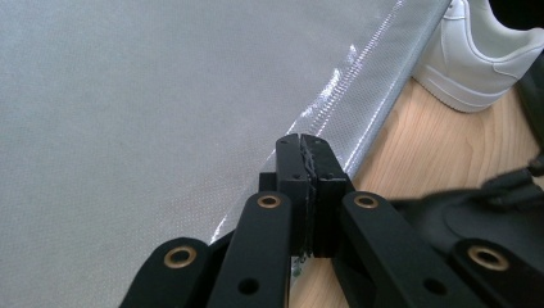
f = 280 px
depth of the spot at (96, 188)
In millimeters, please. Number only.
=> 116
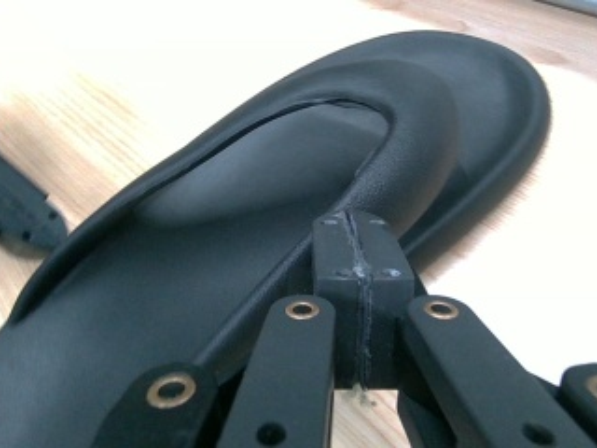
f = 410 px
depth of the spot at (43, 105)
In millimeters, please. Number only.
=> 270
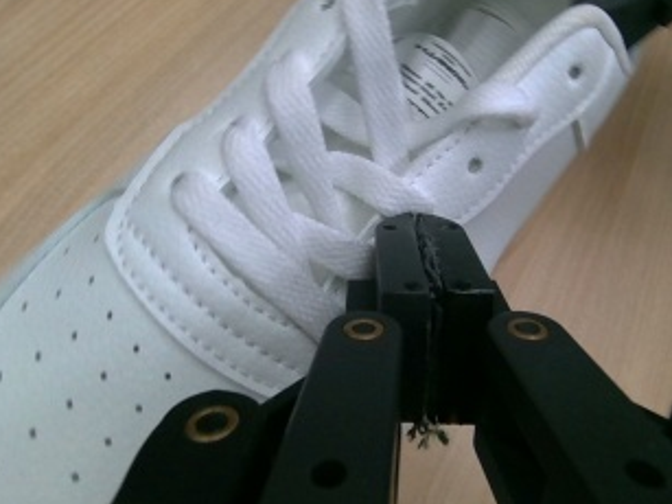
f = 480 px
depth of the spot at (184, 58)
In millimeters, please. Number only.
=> 185
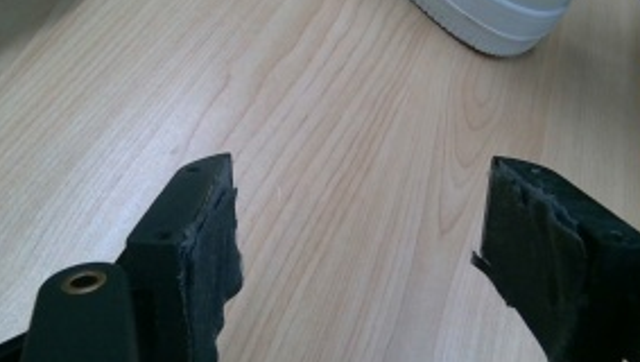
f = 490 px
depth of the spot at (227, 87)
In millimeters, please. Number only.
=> 237
